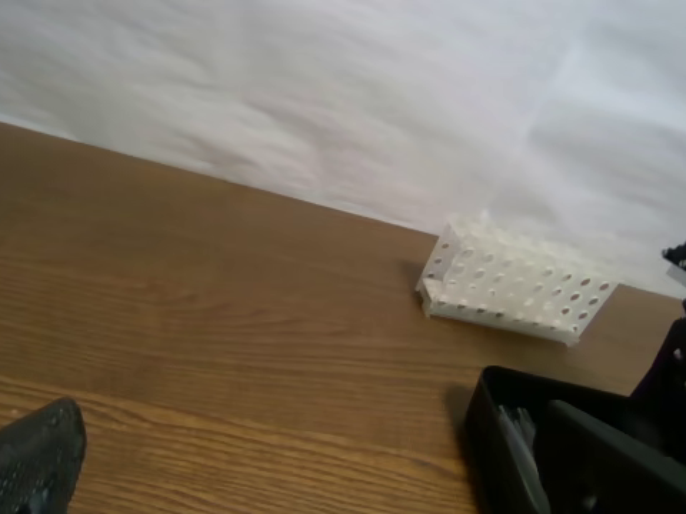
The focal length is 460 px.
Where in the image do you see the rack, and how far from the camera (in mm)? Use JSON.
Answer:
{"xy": [515, 280], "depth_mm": 487}

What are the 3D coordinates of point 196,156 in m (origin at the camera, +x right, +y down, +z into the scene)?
(-0.194, -0.133, 0.599)

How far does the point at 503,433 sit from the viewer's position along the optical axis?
30.9 cm

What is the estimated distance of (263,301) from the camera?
16.53 inches

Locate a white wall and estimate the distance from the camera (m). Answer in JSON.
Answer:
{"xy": [289, 86], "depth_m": 0.562}

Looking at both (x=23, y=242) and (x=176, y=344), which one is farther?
(x=23, y=242)

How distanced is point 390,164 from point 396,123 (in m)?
0.06

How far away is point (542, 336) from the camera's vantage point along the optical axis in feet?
1.73

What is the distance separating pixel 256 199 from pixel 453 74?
0.29 metres

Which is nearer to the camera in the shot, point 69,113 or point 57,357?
point 57,357

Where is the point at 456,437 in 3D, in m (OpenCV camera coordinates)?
(0.084, 0.136, 0.354)

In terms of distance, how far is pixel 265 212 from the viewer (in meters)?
0.57

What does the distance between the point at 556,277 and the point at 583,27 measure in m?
0.30

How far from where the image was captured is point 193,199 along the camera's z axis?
0.55 m

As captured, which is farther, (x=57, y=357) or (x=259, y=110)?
(x=259, y=110)

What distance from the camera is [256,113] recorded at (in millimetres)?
576

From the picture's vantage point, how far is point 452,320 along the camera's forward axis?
49.5 centimetres

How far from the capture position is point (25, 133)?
0.55m

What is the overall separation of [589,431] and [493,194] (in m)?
0.61
